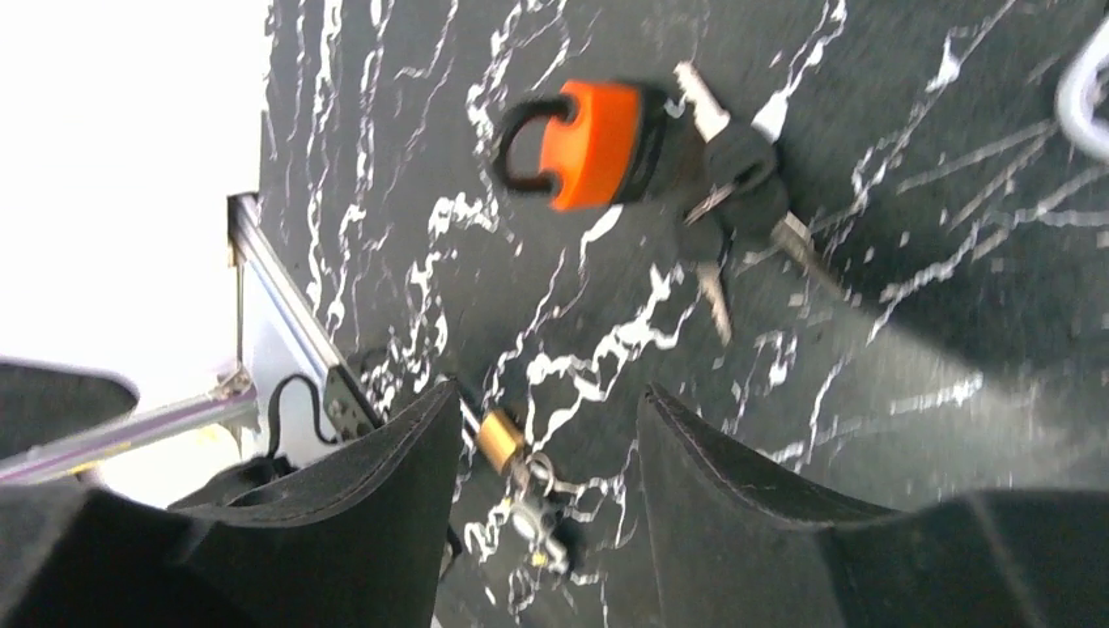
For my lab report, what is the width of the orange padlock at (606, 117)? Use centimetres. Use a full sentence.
The orange padlock at (606, 117) is roughly 4.3 centimetres across.
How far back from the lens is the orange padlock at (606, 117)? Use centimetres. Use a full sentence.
From the viewpoint of this photo, the orange padlock at (606, 117) is 18.7 centimetres away.
